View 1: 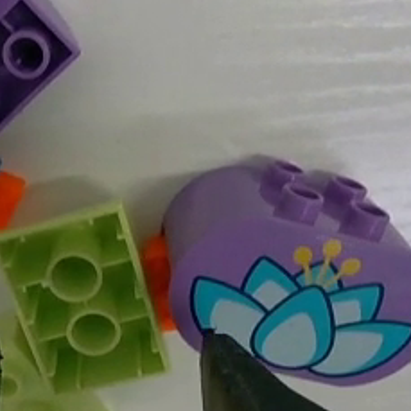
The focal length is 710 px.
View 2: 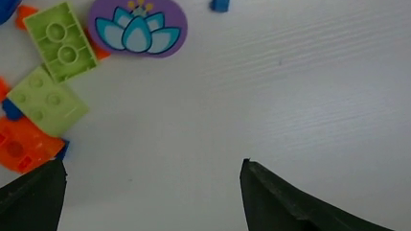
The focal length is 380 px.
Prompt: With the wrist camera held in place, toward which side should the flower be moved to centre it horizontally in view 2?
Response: right

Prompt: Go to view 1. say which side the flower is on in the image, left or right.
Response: right

